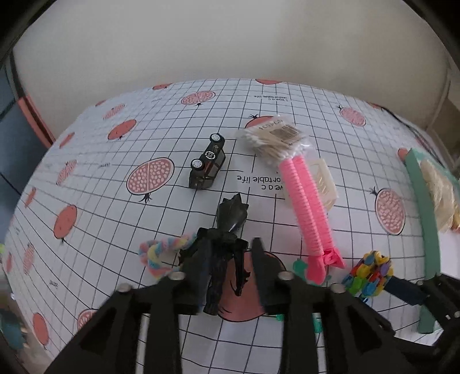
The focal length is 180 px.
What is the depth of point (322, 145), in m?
0.222
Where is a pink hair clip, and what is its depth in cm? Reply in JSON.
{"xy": [307, 206], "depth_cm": 12.7}
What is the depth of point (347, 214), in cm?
16.3
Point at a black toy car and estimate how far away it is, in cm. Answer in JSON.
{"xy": [208, 162], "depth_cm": 18.0}
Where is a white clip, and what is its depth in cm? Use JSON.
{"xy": [325, 184], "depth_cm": 15.2}
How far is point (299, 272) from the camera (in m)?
0.129
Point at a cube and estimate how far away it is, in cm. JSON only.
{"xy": [368, 273], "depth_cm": 10.2}
